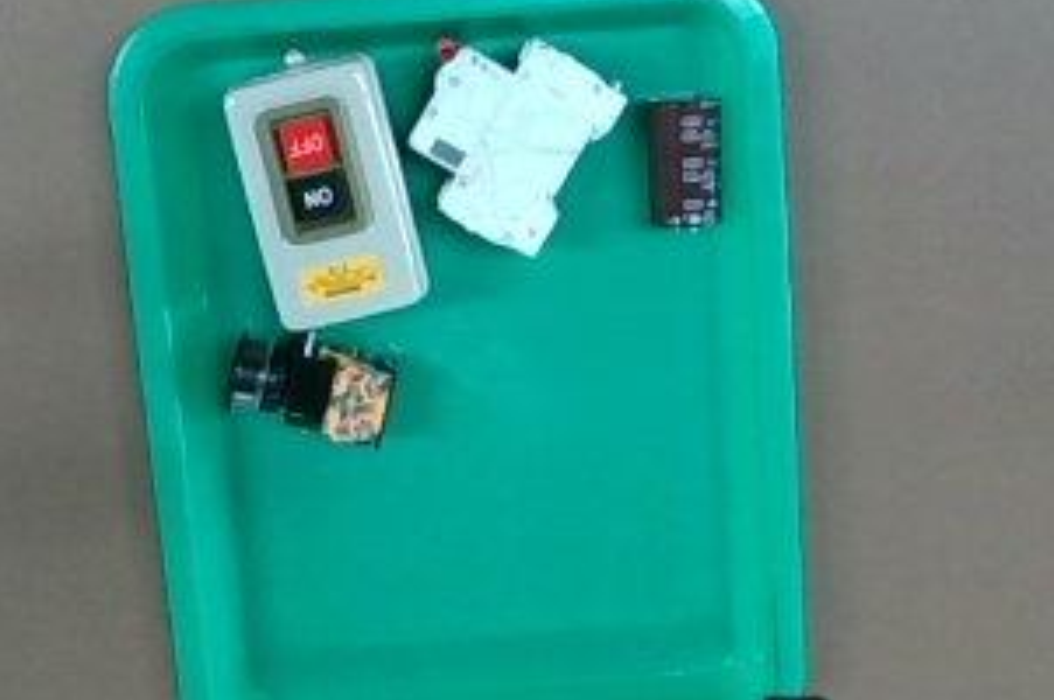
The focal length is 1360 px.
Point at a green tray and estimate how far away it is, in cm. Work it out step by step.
Location: (555, 575)
Edges: (144, 403), (793, 351)
Size in pixels = √((793 - 144)² + (403 - 351)²) = 651 px
Physical size ≈ 26.4 cm
Distance from the camera = focal length × physical size / size in pixels = 1360 × 26.4 / 651 = 55.2 cm
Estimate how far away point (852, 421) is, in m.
0.582
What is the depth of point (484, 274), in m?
0.571
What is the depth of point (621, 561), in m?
0.589
